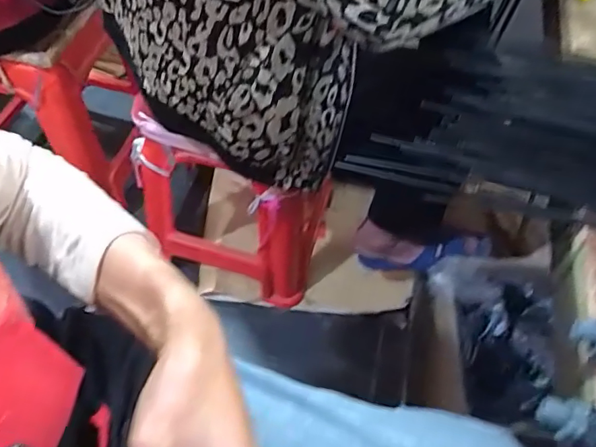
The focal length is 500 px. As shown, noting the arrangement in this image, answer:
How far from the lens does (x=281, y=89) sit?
2.118ft

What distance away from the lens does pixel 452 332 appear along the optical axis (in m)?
0.926

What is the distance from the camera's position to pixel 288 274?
3.691ft

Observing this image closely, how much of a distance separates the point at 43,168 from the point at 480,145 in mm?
351

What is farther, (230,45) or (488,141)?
(230,45)

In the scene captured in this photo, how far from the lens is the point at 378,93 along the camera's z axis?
0.739 metres

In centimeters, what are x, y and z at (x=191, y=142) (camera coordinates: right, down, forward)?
(-18.3, -13.6, 82.3)

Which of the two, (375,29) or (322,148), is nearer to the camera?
(375,29)

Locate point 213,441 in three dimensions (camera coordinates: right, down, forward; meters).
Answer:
(-0.040, 0.101, 0.223)

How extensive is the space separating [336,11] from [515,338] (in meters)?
0.688

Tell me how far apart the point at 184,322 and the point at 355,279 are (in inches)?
37.94

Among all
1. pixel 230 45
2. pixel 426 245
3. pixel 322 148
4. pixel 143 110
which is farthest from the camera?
pixel 426 245

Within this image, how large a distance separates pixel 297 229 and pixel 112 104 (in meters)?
0.790

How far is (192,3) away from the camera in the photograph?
0.602 m

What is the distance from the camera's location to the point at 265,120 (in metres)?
0.679

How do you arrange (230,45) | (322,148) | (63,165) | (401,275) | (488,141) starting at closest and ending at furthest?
1. (63,165)
2. (488,141)
3. (230,45)
4. (322,148)
5. (401,275)

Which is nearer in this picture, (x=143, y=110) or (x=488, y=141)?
(x=488, y=141)

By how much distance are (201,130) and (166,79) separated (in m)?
0.097

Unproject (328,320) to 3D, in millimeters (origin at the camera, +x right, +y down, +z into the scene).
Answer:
(63, 220, 1136)

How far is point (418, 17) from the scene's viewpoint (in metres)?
0.507

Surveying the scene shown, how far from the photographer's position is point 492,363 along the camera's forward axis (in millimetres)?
909

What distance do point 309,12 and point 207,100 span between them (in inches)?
7.38

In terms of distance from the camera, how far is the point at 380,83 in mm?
730
